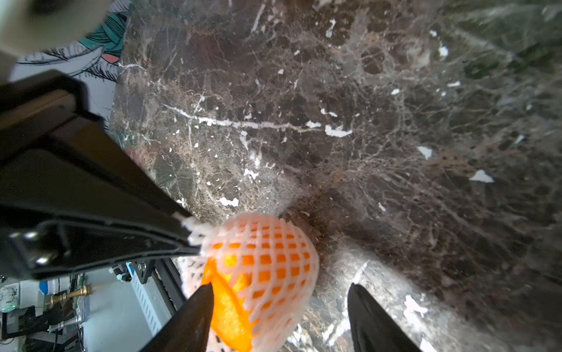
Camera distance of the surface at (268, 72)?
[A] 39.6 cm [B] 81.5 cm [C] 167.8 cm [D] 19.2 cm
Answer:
D
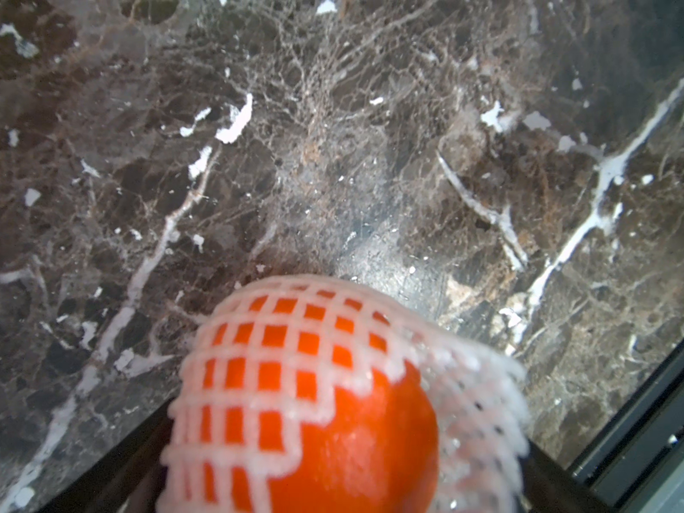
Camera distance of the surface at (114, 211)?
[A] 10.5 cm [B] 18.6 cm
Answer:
A
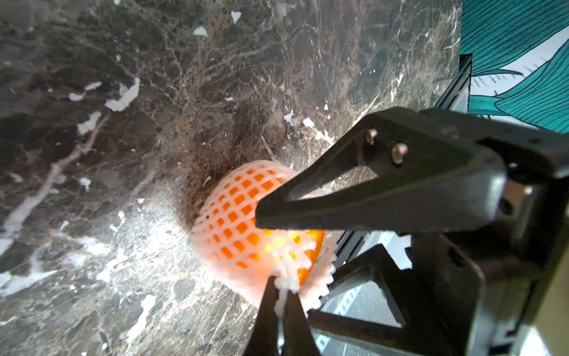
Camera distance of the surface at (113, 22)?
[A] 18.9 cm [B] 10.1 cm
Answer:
B
